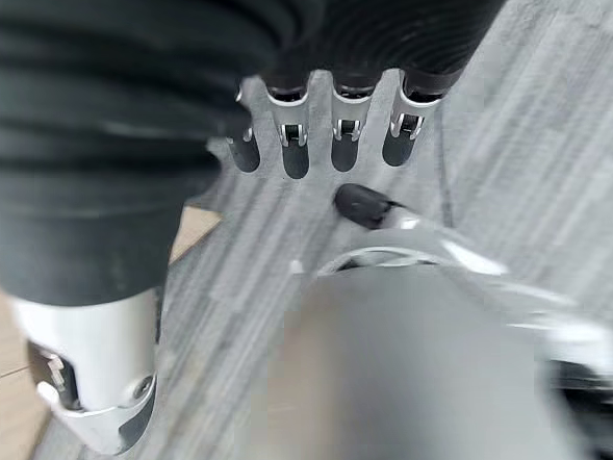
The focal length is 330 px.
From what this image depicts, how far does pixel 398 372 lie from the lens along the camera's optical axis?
0.460ft

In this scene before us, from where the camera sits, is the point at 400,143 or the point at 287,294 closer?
the point at 400,143

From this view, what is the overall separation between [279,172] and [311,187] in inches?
2.61

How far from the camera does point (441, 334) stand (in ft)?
0.51

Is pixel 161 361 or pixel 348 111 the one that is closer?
pixel 348 111

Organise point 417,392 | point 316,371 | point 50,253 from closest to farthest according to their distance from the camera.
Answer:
point 50,253 → point 417,392 → point 316,371

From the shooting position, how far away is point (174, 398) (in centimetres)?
63.5

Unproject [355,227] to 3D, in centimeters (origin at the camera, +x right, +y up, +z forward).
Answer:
(8.7, 0.4, 59.8)

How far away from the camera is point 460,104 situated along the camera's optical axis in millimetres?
580

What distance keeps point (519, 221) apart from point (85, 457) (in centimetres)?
98.1

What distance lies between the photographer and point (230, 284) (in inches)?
24.23

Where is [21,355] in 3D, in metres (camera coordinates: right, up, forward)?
(-0.463, -0.203, 0.495)

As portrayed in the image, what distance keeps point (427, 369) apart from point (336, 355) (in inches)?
1.57

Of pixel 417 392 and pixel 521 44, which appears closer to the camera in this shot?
pixel 417 392

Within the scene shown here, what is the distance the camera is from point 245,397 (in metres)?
0.62

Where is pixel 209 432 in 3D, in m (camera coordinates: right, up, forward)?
(-0.193, -0.405, 0.630)

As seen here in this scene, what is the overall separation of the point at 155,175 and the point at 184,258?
613 mm

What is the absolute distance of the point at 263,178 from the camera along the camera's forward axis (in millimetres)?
608

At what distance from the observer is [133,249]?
54 millimetres

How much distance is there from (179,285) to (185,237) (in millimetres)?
106

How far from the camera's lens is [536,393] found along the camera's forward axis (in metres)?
0.14

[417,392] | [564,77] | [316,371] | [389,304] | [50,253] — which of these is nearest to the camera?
[50,253]

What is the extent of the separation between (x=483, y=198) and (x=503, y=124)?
4.90 inches
